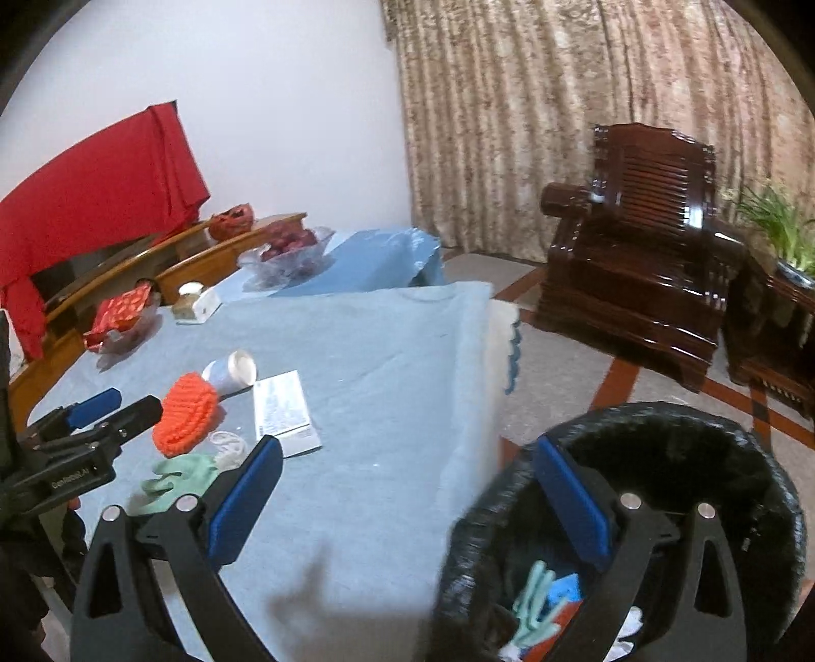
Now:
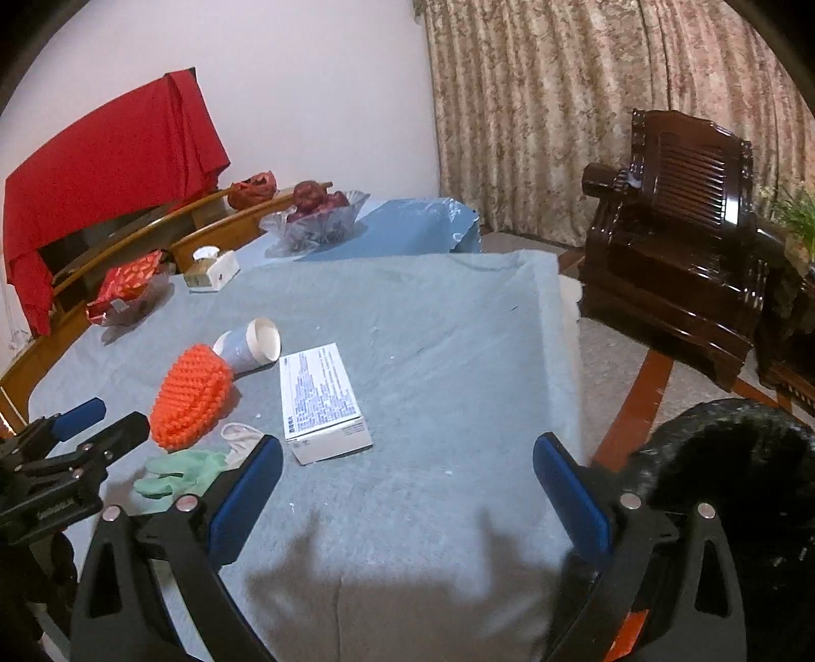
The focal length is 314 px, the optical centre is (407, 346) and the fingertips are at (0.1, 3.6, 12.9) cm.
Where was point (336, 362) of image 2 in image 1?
[296, 384]
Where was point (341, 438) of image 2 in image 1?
[296, 440]
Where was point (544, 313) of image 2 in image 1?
[462, 338]
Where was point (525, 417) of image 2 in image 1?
[438, 423]
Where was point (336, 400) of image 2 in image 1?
[294, 412]
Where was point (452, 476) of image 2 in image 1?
[377, 468]
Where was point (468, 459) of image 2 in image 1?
[391, 455]
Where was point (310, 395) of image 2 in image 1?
[275, 409]
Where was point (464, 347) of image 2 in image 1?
[400, 369]
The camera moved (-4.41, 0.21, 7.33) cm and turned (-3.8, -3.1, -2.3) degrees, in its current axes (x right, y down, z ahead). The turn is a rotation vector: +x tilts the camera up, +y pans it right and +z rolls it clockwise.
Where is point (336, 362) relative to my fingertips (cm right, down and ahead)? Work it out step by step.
Match in image 1: (296, 384)
Lens distortion: too large to triangulate
Estimated depth ≈ 25.5 cm
Right of the camera = (x − centre x) × depth ÷ focal length = (336 − 407) × 25.5 ÷ 314 = -5.8 cm
Down from the camera = (y − centre y) × depth ÷ focal length = (362 − 346) × 25.5 ÷ 314 = 1.3 cm
Offset = (right, down, depth) − fingertips = (-5.8, 1.3, 25.5) − (0.1, 3.6, 12.9) = (-5.9, -2.3, 12.6) cm
Between the fingers? no
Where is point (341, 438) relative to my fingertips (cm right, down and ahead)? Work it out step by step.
Match in image 1: (296, 440)
Lens distortion: too large to triangulate
Estimated depth ≈ 20.2 cm
Right of the camera ≈ -4.5 cm
Down from the camera ≈ 6.2 cm
Offset = (right, down, depth) − fingertips = (-4.5, 6.2, 20.2) − (0.1, 3.6, 12.9) = (-4.6, 2.6, 7.3) cm
Between the fingers? no
